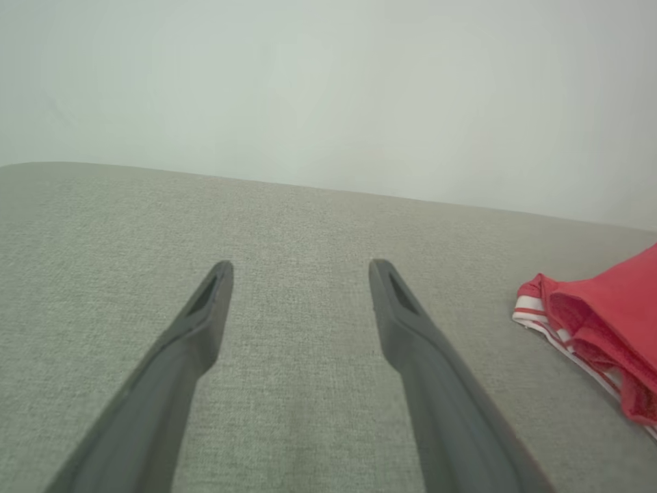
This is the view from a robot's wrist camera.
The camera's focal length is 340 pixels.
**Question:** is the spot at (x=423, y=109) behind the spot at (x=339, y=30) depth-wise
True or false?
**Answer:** True

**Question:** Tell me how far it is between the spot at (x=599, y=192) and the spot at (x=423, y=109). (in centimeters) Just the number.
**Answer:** 42.1

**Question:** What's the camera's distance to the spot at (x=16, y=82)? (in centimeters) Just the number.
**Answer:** 46.0

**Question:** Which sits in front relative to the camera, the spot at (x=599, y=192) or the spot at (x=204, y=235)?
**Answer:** spot at (x=204, y=235)

